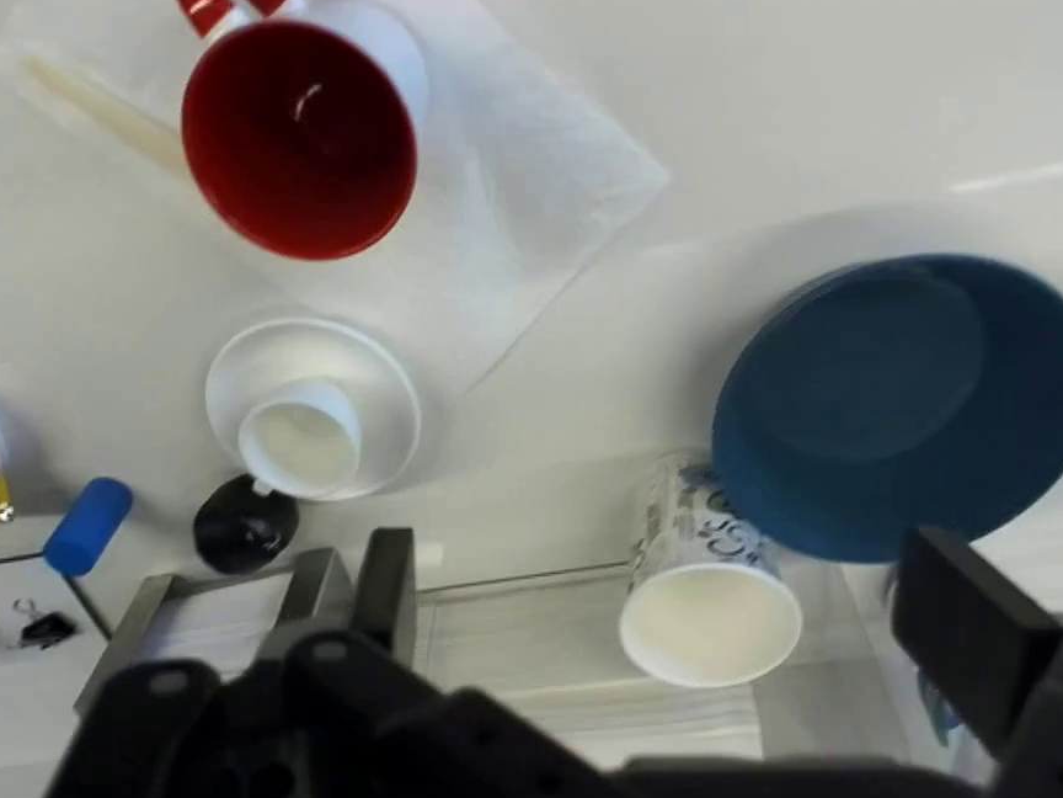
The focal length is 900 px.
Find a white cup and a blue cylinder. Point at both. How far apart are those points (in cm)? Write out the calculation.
White cup: at (712, 613), depth ~ 44.9 cm
Blue cylinder: at (73, 548), depth ~ 51.7 cm
Offset in the image plane ~ 35.0 cm
Depth offset = 51.7 - 44.9 = 6.8 cm
Total distance = sqrt(offset in the image plane**2 + depth offset**2) = sqrt(35.0**2 + 6.8**2) = 35.7 cm
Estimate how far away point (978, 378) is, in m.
0.485
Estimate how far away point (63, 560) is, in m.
0.520
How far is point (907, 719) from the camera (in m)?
0.544
